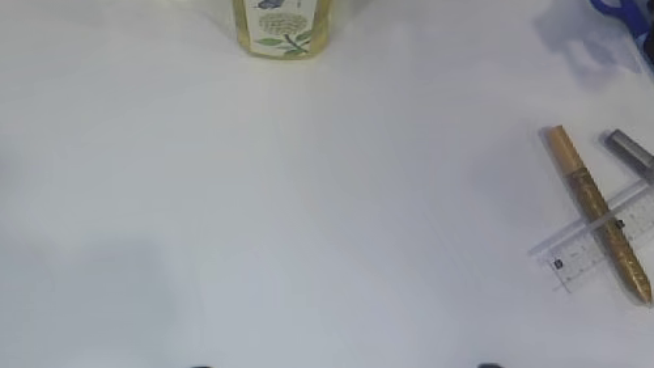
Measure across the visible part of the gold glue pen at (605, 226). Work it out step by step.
True size ≈ 12.8 cm
Edge pixels: (551, 130), (649, 305)
Size in the image = sqrt((649 - 551)^2 + (305 - 130)^2) = 201 px
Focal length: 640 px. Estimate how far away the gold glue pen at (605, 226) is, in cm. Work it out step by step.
Depth = focal length * true size / size in the image = 640 * 12.8 / 201 = 40.8 cm
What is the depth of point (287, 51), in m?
0.41
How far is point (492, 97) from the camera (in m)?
0.44
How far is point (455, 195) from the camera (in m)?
0.42
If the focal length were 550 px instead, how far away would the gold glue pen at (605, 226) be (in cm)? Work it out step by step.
Depth = focal length * true size / size in the image = 550 * 12.8 / 201 = 35.0 cm
